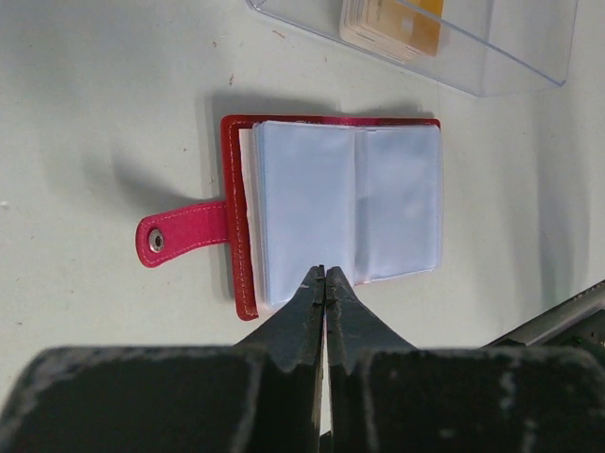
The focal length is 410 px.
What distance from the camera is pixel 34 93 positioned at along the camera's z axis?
0.166 m

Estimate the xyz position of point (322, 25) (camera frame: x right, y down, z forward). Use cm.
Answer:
(1.2, -11.2, 22.7)

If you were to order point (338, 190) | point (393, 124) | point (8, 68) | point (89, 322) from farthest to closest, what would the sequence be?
point (393, 124), point (338, 190), point (89, 322), point (8, 68)

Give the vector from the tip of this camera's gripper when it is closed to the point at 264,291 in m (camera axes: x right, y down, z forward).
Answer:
(-0.028, 0.014, 0.063)

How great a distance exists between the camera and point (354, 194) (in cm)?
23.6

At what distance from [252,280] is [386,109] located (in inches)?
5.39

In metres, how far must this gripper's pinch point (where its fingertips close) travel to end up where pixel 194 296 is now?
0.088

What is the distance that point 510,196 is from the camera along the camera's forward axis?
1.109 feet

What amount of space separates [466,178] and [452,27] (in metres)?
0.108

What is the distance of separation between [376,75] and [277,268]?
135 mm

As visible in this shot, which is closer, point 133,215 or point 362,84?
point 133,215

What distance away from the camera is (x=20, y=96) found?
0.164 m

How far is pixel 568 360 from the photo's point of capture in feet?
0.105

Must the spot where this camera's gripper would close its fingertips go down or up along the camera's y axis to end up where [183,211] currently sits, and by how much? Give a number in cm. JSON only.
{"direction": "up", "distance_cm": 2.6}

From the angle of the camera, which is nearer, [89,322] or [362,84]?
[89,322]

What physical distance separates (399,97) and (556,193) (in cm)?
22.3

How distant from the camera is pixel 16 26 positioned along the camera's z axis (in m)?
0.161

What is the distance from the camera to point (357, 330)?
8.7 centimetres

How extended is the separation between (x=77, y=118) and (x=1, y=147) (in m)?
0.029

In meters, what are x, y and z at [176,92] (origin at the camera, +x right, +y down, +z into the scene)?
(-0.058, -0.062, 0.192)

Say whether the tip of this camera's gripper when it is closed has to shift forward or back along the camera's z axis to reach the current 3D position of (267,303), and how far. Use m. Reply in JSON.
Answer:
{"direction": "forward", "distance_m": 0.063}

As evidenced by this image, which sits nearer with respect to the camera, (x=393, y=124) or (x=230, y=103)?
(x=230, y=103)

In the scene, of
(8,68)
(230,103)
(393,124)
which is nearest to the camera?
(8,68)

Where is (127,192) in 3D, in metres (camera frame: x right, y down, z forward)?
(-0.078, -0.015, 0.187)

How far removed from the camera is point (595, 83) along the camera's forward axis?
0.392m

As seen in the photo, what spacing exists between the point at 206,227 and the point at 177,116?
0.054 m

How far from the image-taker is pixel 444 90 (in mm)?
282
